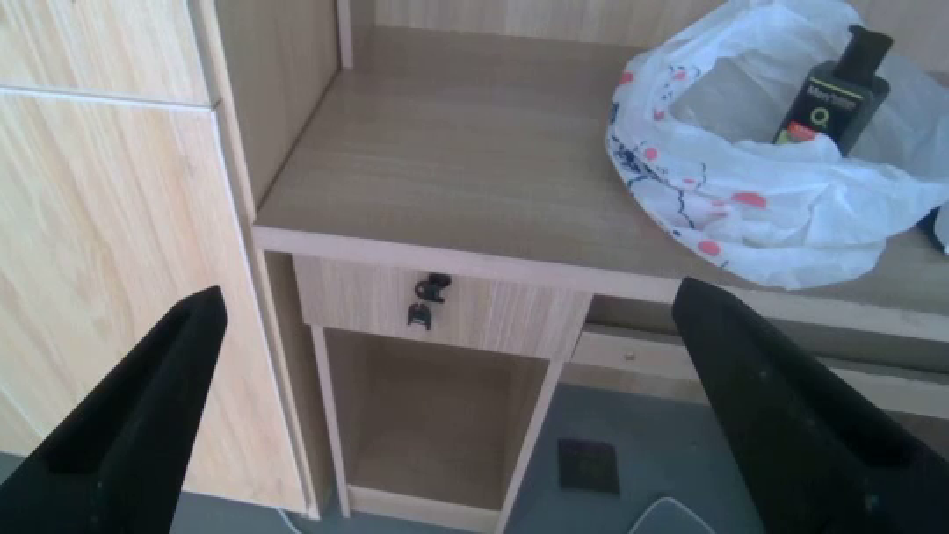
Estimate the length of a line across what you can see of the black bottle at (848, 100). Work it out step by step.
Actual size ≈ 6.7 cm
Edges: (809, 73), (871, 116)
Size in pixels = √((871 − 809)² + (116 − 73)²) = 75 px
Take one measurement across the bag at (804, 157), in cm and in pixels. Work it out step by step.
Actual size ≈ 27.1 cm
Edges: (666, 43), (895, 232)
Size in pixels = √((895 − 666)² + (232 − 43)²) = 297 px
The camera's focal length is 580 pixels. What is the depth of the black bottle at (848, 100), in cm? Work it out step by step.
Depth = focal length × actual size / size in pixels = 580 × 6.7 / 75 = 51.8 cm
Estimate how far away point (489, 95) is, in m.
0.69
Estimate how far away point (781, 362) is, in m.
0.10
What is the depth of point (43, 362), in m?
0.78
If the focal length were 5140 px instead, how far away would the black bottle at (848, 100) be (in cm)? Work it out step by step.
Depth = focal length × actual size / size in pixels = 5140 × 6.7 / 75 = 459.2 cm
